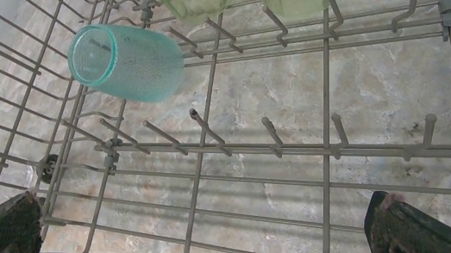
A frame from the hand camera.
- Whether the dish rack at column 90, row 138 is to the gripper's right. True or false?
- False.
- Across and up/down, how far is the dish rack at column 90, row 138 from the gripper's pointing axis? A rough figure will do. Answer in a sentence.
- It's 12 centimetres to the left and 15 centimetres down in the gripper's frame.
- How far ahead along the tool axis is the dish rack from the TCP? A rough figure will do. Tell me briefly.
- Roughly 25 centimetres ahead of the tips.
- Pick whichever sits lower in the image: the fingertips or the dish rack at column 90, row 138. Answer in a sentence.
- In the image, the fingertips appear lower than the dish rack at column 90, row 138.
